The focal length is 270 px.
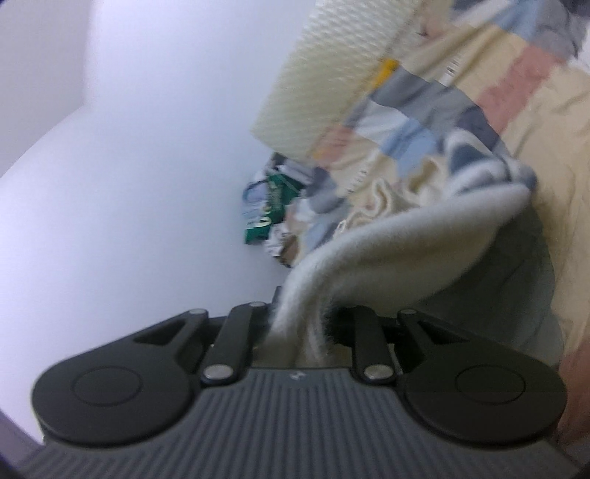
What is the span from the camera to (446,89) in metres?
0.618

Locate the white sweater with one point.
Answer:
(406, 240)

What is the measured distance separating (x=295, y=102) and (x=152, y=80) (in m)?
1.027

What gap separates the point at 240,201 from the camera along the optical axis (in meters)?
1.826

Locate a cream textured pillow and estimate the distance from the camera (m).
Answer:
[332, 66], 1.110 m

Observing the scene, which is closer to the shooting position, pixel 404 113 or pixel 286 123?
pixel 404 113

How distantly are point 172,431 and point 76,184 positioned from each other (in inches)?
77.98

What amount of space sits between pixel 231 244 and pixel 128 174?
863mm

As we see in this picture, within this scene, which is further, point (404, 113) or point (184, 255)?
point (184, 255)

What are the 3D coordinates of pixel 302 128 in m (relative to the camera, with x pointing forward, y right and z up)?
(1.386, 0.013, 0.530)

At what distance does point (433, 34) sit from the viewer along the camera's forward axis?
584 millimetres

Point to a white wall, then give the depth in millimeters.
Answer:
(129, 147), 1598 millimeters

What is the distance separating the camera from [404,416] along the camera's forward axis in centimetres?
4.1

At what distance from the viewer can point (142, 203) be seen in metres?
1.534

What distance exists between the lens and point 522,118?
0.346 m

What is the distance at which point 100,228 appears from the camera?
1.342 metres

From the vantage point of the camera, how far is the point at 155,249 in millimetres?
1462

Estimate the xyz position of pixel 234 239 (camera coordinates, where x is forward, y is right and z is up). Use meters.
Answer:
(1.691, -0.409, -0.074)

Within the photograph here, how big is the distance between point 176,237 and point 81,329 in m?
0.835

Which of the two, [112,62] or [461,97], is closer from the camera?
[461,97]
